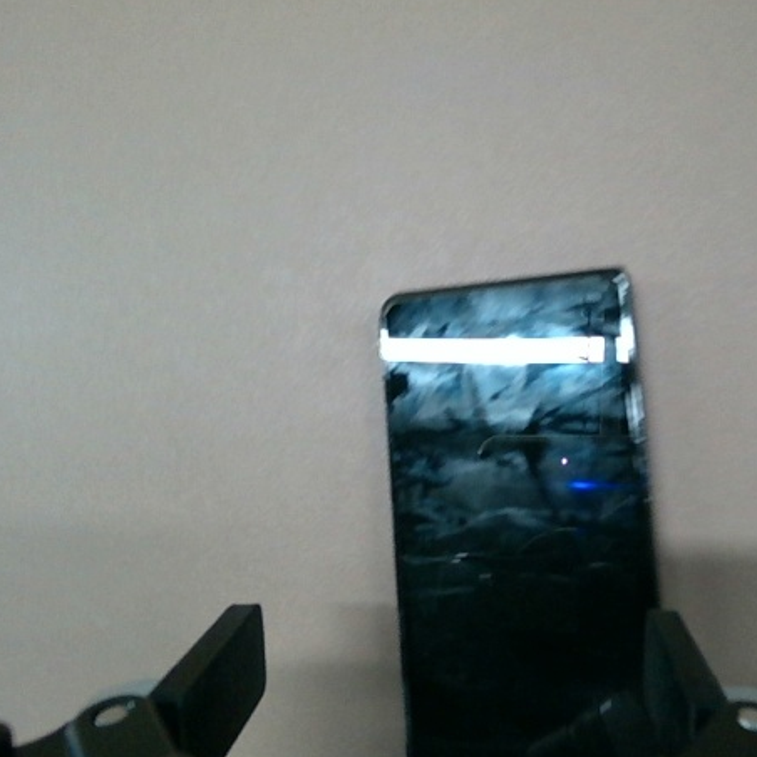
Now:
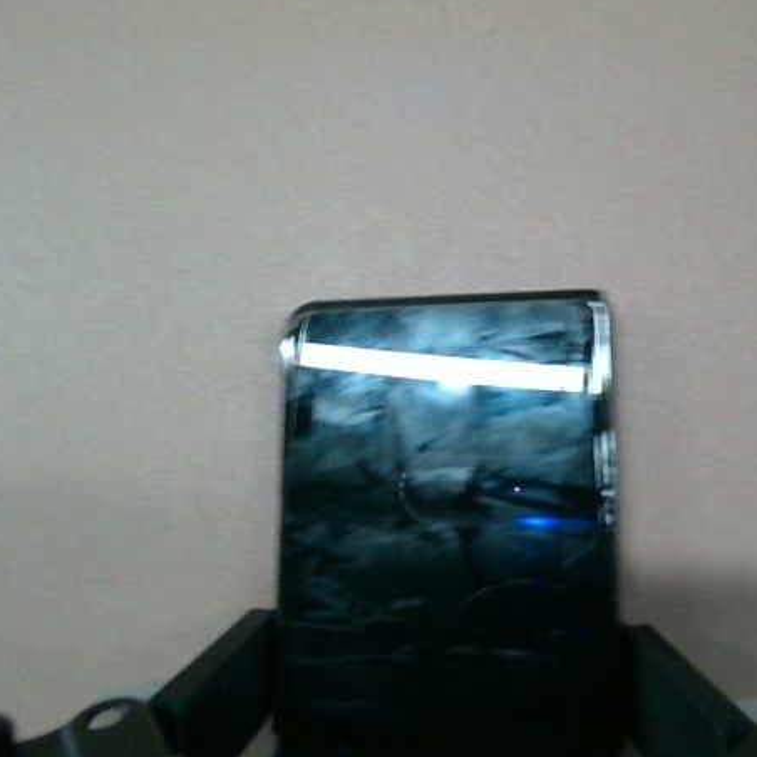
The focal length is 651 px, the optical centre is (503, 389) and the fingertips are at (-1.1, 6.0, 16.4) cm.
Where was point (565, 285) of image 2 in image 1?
[593, 265]
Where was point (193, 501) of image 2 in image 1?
[319, 453]
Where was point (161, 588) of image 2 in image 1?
[300, 522]
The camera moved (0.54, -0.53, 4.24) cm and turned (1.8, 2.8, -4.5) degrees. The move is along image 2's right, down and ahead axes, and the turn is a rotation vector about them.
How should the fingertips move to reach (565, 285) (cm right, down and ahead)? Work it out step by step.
In image 1: (593, 265)
Lens distortion: small
With the camera's turn undone = (593, 265) rotated by (-1.8, -2.8, 4.5) degrees = (569, 293)
Shift in y = 293 - 285 = 8 px, too small to triangulate
Depth by eye ≈ 15.0 cm
Right of the camera = (x - centre x) * depth / focal length = (565 - 503) * 15.0 / 651 = 1.4 cm
Down from the camera = (y - centre y) * depth / focal length = (285 - 389) * 15.0 / 651 = -2.4 cm
Offset = (right, down, depth) - fingertips = (1.4, -2.4, 15.0) - (-1.1, 6.0, 16.4) = (2.5, -8.4, -1.4) cm
Would closing now pinch that exact spot? no
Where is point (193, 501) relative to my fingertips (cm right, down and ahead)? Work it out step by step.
In image 1: (319, 453)
Lens distortion: small
With the camera's turn undone = (319, 453) rotated by (-1.8, -2.8, 4.5) degrees = (278, 459)
Shift in x = 278 - 193 = 85 px
Pixels from centre = 278 - 503 = -225 px
Depth = (focal length * move right - pixels from centre * move ahead) / shift = (651 * 0.54 - (-225) * 4.24) / 85 = (351.54 - (-954)) / 85 = 1305.54 / 85 = 15.4 cm
Right of the camera = (x - centre x) * depth / focal length = (193 - 503) * 15.4 / 651 = -7.3 cm
Down from the camera = (y - centre y) * depth / focal length = (501 - 389) * 15.4 / 651 = 2.6 cm
Offset = (right, down, depth) - fingertips = (-7.3, 2.6, 15.4) - (-1.1, 6.0, 16.4) = (-6.2, -3.4, -1.0) cm
Would closing now pinch that exact spot? no
